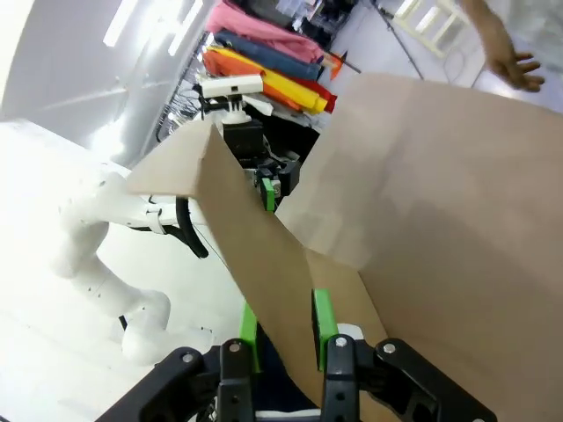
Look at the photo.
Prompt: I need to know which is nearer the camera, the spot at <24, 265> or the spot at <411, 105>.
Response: the spot at <411, 105>

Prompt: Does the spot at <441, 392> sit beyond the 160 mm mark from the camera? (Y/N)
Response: N

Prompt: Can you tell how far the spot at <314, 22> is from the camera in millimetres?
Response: 5270 mm

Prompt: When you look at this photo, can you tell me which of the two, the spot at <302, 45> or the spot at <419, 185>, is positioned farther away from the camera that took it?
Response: the spot at <302, 45>

